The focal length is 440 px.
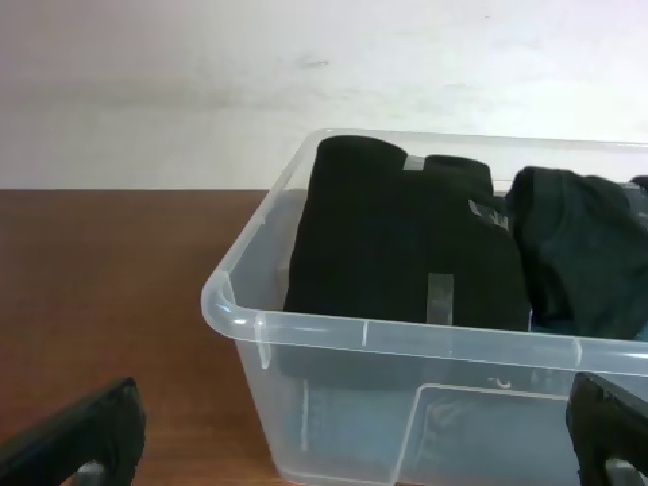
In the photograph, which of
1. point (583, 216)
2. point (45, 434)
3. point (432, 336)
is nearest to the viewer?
point (45, 434)

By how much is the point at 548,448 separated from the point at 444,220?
0.429ft

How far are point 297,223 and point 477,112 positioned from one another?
0.39 meters

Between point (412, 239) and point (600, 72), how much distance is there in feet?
1.59

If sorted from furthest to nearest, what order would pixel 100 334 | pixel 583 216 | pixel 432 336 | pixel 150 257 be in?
pixel 150 257, pixel 100 334, pixel 583 216, pixel 432 336

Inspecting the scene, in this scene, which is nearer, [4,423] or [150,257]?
[4,423]

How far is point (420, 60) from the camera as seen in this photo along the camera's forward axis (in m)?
0.54

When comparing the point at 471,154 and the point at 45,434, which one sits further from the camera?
the point at 471,154

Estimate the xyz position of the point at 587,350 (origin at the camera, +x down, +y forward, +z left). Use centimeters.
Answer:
(4.2, 16.1, -10.2)

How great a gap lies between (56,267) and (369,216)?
37.4cm

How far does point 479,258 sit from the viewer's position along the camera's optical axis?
0.22m

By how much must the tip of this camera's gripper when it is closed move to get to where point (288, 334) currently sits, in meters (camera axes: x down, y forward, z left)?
(0.003, 0.083, 0.021)

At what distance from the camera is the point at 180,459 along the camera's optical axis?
0.28 meters

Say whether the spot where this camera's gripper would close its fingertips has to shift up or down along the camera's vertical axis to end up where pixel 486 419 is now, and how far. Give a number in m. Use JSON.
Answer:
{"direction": "down", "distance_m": 0.052}

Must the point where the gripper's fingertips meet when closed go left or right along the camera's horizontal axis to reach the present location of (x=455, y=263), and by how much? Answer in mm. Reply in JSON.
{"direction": "right", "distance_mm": 61}

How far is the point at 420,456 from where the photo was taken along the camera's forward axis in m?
0.23

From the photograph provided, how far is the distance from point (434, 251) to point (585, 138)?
487 millimetres

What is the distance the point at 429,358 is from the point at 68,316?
0.35 meters

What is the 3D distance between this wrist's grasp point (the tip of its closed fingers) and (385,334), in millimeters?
80

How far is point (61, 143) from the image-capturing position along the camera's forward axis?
61.7 cm

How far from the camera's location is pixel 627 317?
232mm

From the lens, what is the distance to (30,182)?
0.65 meters

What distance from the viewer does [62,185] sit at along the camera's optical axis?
25.54 inches

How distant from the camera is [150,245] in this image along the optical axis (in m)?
0.51

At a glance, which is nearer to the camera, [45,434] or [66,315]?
[45,434]

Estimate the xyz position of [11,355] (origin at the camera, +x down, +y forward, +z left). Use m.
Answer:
(0.088, 0.360, 0.243)

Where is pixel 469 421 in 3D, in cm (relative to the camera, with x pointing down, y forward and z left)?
(8.8, 21.0, -7.2)
